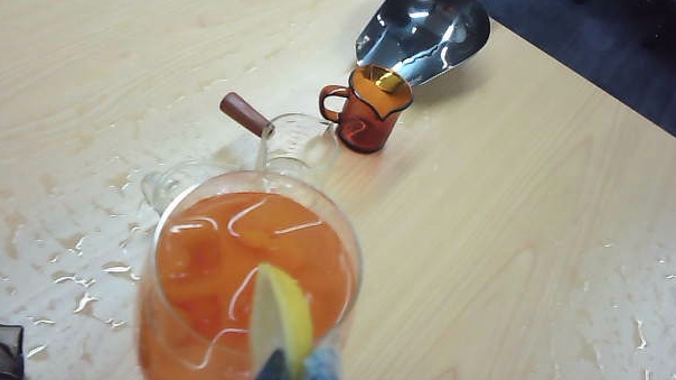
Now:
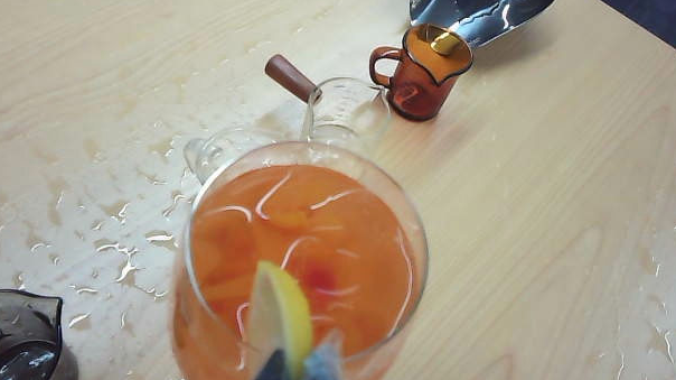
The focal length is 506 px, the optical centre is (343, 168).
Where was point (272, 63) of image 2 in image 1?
[227, 100]
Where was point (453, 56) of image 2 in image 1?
[397, 93]
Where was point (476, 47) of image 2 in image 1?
[417, 85]
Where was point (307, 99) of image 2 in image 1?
[260, 133]
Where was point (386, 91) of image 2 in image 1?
[335, 126]
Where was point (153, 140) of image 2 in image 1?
[110, 174]
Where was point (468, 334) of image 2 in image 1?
[415, 351]
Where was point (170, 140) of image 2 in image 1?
[127, 174]
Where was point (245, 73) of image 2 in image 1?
[201, 109]
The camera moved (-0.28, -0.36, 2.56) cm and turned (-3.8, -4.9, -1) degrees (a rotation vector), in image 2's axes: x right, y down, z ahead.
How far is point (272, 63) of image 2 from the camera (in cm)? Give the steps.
Match in image 1: (227, 100)
Lens distortion: small
Corrected for the turn = (227, 100) rotated by (3.8, 4.9, 1) degrees = (272, 65)
Disparity in y = 65 - 63 = 2 px, too small to triangulate
Depth by eye ~ 38.4 cm
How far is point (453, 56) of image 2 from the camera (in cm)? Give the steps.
Match in image 1: (397, 93)
Lens distortion: small
Corrected for the turn = (397, 93) rotated by (3.8, 4.9, 1) degrees = (444, 58)
Disparity in x = 444 - 453 = -9 px, too small to triangulate
Depth by eye ~ 41.0 cm
